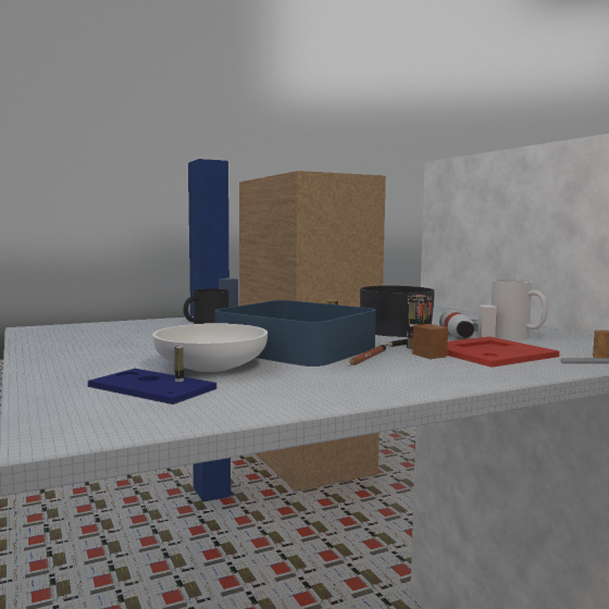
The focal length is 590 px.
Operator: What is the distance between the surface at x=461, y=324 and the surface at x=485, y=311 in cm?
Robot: 6.1
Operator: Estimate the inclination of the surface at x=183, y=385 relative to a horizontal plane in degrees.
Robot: 3
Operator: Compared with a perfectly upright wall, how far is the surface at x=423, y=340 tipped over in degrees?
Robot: 0
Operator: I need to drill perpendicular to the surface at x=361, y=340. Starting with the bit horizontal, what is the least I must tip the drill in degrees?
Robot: 0
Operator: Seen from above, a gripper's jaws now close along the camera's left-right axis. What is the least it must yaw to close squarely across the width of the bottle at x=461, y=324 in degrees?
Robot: 3
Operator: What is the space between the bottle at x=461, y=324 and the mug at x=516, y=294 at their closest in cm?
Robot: 4.3
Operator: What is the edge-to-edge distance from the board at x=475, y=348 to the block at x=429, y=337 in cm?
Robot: 0.8
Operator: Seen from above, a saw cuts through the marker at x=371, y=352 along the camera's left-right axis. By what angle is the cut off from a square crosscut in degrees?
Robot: 29
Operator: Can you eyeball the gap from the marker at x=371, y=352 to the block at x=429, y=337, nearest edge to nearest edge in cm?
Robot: 4.6
